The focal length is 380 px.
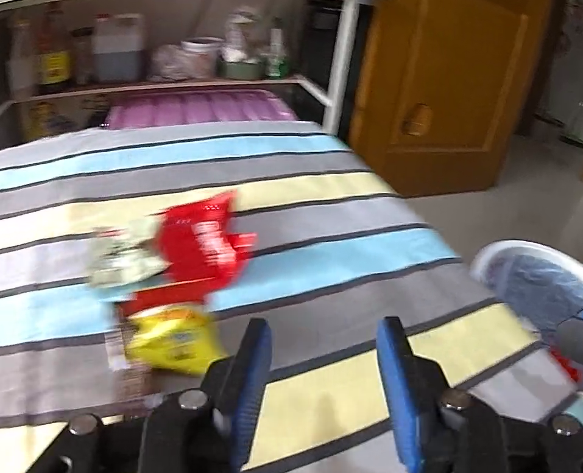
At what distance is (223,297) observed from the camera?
0.245m

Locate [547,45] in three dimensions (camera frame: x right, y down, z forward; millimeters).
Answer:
(1936, -1481, 2101)

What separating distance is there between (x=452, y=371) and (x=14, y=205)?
1.305 ft

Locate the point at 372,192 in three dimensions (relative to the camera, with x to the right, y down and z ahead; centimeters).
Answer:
(8.3, -4.6, 37.6)

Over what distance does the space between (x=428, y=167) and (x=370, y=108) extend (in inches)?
15.21

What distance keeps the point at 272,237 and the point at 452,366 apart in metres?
0.168

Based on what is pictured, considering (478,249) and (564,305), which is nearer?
(564,305)

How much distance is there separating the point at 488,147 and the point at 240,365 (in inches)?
63.26

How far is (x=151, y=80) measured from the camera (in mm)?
1046

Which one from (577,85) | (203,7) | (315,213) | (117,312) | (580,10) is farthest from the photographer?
(577,85)

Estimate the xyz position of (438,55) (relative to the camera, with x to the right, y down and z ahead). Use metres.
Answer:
(0.473, -0.596, 1.053)

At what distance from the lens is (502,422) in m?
0.065

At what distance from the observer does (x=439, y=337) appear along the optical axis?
0.232 meters

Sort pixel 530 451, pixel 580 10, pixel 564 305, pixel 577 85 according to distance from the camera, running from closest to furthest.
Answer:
pixel 530 451 < pixel 564 305 < pixel 580 10 < pixel 577 85

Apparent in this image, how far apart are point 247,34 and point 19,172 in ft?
2.933

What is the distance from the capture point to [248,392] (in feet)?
0.278

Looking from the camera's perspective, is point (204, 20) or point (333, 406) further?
point (204, 20)

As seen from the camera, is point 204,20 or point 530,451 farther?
point 204,20

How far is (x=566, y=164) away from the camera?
221.1 cm

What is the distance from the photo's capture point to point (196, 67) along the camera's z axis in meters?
1.056

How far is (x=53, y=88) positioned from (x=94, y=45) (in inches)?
7.51

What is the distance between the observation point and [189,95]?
45.01 inches

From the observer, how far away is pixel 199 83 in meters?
1.076
